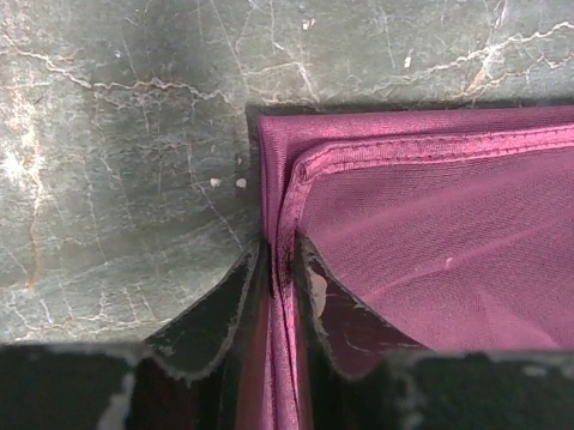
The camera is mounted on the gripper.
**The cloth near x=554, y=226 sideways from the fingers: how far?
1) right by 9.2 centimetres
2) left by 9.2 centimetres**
1

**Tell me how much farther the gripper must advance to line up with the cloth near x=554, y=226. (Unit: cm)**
1.7 centimetres

